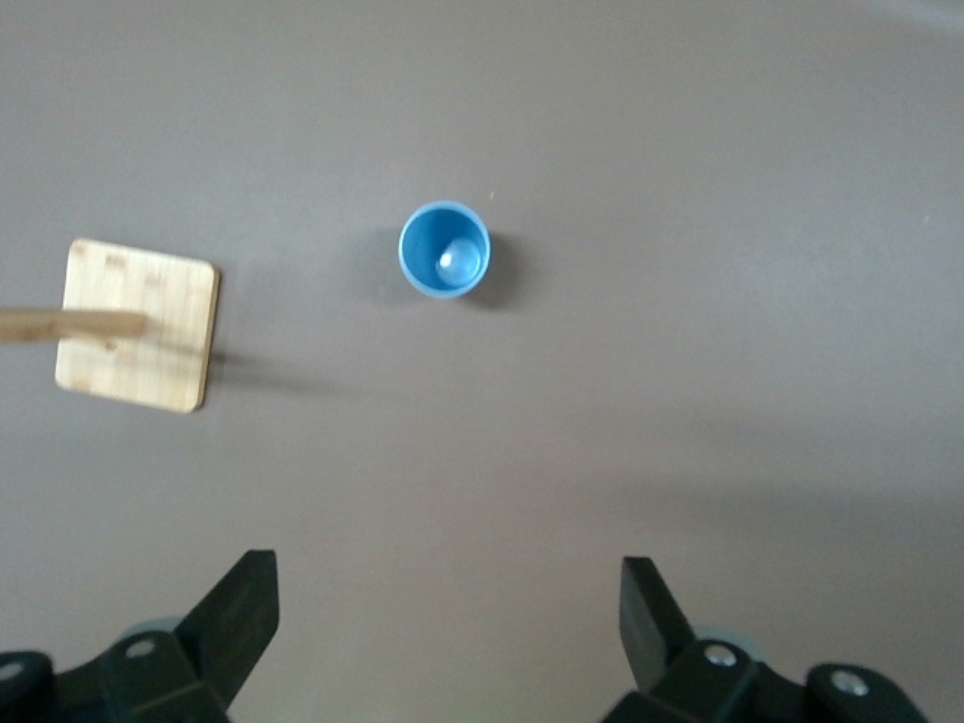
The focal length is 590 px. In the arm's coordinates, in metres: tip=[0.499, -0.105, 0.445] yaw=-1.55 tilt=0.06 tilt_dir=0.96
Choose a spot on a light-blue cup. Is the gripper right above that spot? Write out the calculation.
Light-blue cup: pixel (443, 241)
Spot straight below the gripper: (500, 406)
Gap right in the image ≈ -0.052 m
Gap up in the image ≈ 0.165 m
Image right, in the arm's axes = (cos(yaw), sin(yaw)) = (cos(-1.55), sin(-1.55)) = (0.021, -1.000)
Image up, in the arm's axes = (-sin(yaw), cos(yaw)) = (1.000, 0.021)
Move = gap right × image right + gap up × image up = -0.052 × (0.021, -1.000) + 0.165 × (1.000, 0.021) = (0.164, 0.055) m
New position = tip + move = (0.499, -0.105) + (0.164, 0.055) = (0.663, -0.050) m
Length of the move = √(0.164² + 0.055²) = 0.173 m
Lined up (within 0.02 m)? 0.173 ≥ 0.02, so no
